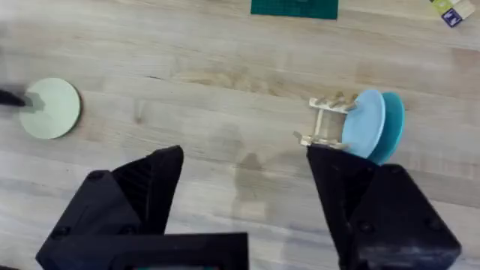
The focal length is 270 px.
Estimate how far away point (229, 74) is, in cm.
50.5
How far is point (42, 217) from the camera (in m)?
0.49
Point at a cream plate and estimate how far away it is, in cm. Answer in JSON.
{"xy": [52, 109], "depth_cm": 51.2}
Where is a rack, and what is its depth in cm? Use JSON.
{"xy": [324, 124], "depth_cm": 48.2}
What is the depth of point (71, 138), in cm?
50.6
